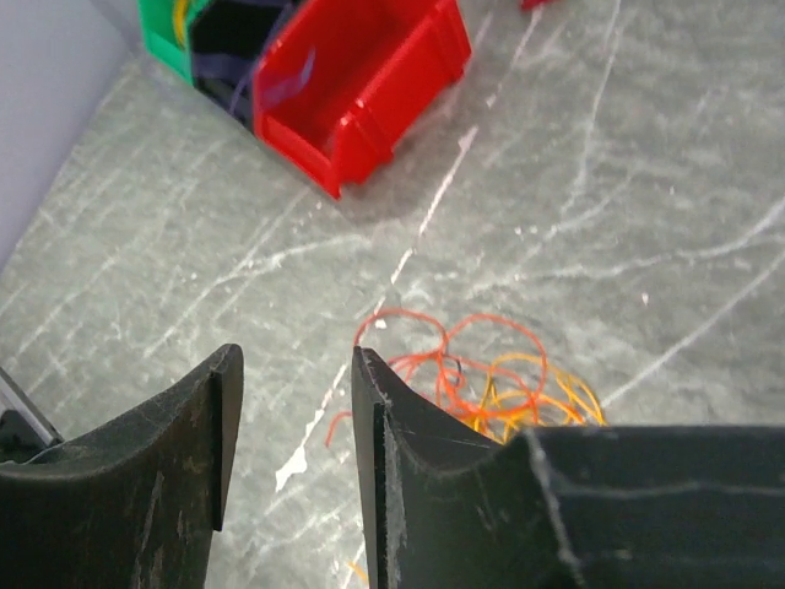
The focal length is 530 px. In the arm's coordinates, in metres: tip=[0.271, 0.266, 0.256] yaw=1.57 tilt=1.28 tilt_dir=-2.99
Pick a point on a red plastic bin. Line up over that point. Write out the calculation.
Red plastic bin: at (363, 58)
Where the gripper would land: (481, 442)
Gap right in the image ~ -0.065 m
Gap up in the image ~ 0.348 m
Image right, in the arm's axes = (cos(yaw), sin(yaw)) = (cos(1.57), sin(1.57)) = (0.001, 1.000)
Image up, in the arm's axes = (-sin(yaw), cos(yaw)) = (-1.000, 0.001)
Move = gap right * image right + gap up * image up = -0.065 * (0.001, 1.000) + 0.348 * (-1.000, 0.001) = (-0.348, -0.065) m
Goal = tip + move = (0.271, 0.266) + (-0.348, -0.065) = (-0.077, 0.201) m
Length of the move = sqrt((-0.348)**2 + (-0.065)**2) = 0.354 m
Lined up already (within 0.02 m)? 0.354 >= 0.02, so no
